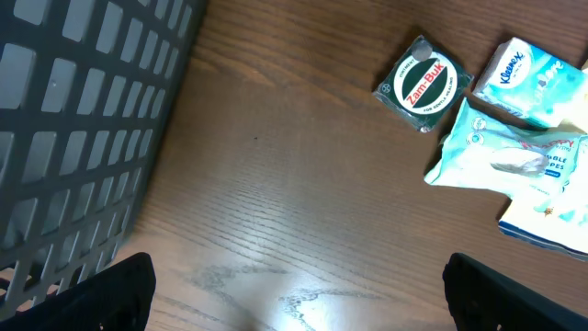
Q1. Please report the distance between the fingertips and the wipes pack at (529, 83). Give it in centimeters.
A1. 28.0 cm

Q2. Which way is the grey lattice basket at (95, 51) from the gripper, left or right?
A2. Left

Q3. What distance is the grey lattice basket at (95, 51) from the camera at (centimeters)?
A3. 15.4 cm

Q4. What's the vertical misalignment between the gripper heading and the grey lattice basket at (95, 51), seen in the wrist cam (centimeters)?
A4. 5.8 cm up

